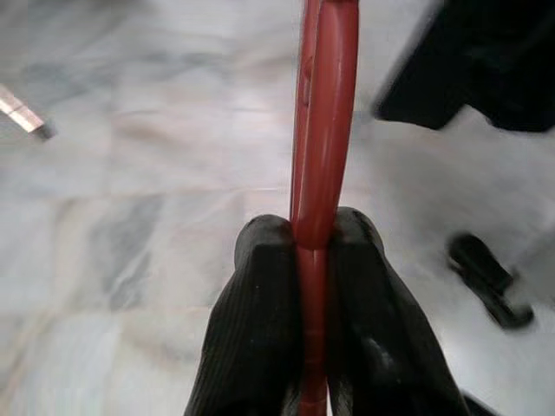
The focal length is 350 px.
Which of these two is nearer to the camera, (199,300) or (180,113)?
(199,300)

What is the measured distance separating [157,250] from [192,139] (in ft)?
0.83

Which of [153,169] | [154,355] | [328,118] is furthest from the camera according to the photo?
[153,169]

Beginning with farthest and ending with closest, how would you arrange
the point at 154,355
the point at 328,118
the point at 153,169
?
the point at 153,169 → the point at 154,355 → the point at 328,118

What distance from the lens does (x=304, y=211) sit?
75mm

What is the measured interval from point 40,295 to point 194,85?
570 mm

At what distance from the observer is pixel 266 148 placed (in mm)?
759

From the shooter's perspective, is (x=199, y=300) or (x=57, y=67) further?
(x=57, y=67)

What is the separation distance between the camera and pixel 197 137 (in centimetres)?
78.0

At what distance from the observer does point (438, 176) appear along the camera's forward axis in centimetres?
75.4

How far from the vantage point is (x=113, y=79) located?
82.9cm

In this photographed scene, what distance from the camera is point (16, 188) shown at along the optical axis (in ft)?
2.64

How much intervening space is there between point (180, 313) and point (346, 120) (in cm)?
67.8

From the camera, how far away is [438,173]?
0.76 m

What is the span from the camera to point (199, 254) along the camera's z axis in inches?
27.73

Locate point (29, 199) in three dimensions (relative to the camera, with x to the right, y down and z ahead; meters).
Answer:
(-0.584, -0.020, 0.796)

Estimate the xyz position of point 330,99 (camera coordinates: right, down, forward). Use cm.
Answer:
(0.9, -2.1, 6.7)

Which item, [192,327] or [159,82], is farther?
[159,82]

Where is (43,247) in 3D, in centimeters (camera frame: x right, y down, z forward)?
(-53.1, 8.6, 77.0)

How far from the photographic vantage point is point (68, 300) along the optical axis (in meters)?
0.73

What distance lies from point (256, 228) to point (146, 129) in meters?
0.80

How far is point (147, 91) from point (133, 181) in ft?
0.72

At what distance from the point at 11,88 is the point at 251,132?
62.0 cm
